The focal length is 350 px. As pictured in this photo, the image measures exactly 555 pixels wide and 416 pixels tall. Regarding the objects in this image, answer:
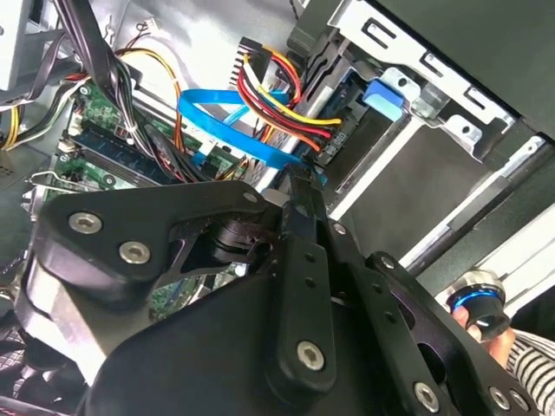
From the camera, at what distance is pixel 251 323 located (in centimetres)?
7.2

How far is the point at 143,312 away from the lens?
2.83 inches

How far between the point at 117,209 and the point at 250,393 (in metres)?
0.05

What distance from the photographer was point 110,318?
6.7 centimetres

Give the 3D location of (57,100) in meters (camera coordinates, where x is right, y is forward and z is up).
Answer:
(-0.185, 0.288, 0.089)

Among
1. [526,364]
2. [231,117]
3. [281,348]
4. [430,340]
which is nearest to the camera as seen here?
[281,348]

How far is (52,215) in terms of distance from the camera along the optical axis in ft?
0.23

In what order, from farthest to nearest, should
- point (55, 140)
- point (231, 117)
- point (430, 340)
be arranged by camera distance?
point (55, 140) → point (231, 117) → point (430, 340)

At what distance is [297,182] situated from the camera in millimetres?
140

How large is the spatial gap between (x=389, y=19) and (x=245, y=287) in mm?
99

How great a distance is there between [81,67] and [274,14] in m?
0.15

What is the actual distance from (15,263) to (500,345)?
0.56 m

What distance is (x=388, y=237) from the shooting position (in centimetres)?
22.7

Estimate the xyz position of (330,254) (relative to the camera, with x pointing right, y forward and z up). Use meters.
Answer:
(0.018, 0.112, -0.016)

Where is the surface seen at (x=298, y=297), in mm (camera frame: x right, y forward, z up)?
(5, 76, -20)

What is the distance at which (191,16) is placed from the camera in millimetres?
265

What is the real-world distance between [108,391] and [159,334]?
0.01 meters

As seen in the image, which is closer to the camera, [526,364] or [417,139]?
[417,139]

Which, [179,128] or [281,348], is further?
[179,128]

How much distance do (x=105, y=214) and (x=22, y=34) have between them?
0.352ft

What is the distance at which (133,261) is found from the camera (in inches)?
2.74

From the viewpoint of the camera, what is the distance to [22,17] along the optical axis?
0.13 metres

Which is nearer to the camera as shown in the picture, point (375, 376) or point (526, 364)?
point (375, 376)
